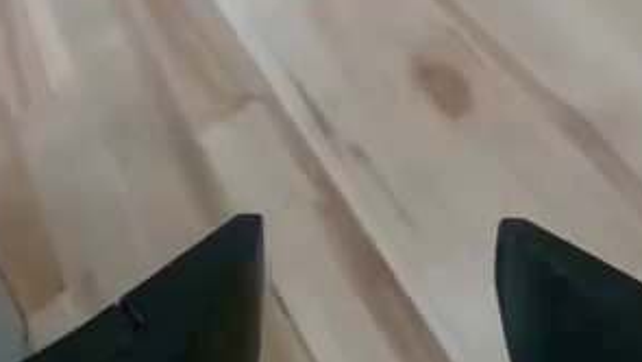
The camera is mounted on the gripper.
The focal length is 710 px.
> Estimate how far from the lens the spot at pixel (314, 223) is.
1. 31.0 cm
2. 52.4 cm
1
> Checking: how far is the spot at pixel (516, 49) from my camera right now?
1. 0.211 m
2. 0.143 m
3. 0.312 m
3
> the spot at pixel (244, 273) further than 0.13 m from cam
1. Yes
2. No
2
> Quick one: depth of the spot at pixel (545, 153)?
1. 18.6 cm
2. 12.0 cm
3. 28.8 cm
3
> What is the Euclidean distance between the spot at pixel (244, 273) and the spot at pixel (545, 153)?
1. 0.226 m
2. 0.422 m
1
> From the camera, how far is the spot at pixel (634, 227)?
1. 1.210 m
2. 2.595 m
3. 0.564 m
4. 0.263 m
4
